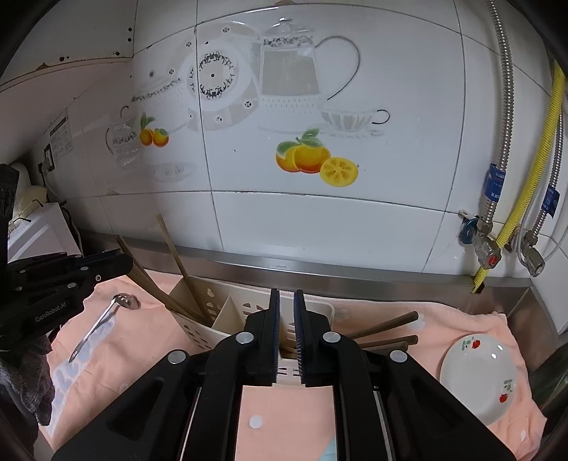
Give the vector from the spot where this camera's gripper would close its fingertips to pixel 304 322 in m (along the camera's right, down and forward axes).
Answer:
(0.008, -0.001, -0.039)

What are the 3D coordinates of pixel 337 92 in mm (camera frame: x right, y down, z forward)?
(58, -161, 192)

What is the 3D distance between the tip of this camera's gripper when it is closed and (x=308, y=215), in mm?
178

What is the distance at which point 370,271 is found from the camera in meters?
0.310

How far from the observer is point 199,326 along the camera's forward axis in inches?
8.50

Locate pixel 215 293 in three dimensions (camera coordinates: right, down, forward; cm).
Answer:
(-9.0, 6.8, 27.4)

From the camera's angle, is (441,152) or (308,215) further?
(308,215)

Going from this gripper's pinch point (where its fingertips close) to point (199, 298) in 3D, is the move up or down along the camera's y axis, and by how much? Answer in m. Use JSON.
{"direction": "down", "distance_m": 0.043}

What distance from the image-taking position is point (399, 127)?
0.643 feet

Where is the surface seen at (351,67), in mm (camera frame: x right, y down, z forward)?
(73, -186, 170)

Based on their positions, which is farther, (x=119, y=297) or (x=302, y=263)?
(x=119, y=297)

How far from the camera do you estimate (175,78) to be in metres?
0.205

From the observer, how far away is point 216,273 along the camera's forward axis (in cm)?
35.4

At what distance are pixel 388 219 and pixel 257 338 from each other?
0.247 metres

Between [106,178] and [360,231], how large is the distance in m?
0.488

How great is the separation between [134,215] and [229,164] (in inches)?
10.01

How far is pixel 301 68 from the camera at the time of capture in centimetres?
18.3

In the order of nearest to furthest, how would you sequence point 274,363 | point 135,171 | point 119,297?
point 274,363
point 135,171
point 119,297

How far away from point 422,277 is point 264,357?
1.032ft

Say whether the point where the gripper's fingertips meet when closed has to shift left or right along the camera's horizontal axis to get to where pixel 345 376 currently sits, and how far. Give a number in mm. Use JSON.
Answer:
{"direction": "right", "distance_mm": 18}

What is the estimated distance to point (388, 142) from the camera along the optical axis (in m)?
0.210

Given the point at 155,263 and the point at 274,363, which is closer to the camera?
the point at 274,363

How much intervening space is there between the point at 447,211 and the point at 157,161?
43.3cm

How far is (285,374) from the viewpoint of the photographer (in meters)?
0.244

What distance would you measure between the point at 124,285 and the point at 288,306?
0.435 metres

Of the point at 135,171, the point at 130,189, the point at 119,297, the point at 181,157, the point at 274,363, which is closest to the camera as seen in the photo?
the point at 274,363

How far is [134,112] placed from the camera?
0.241m
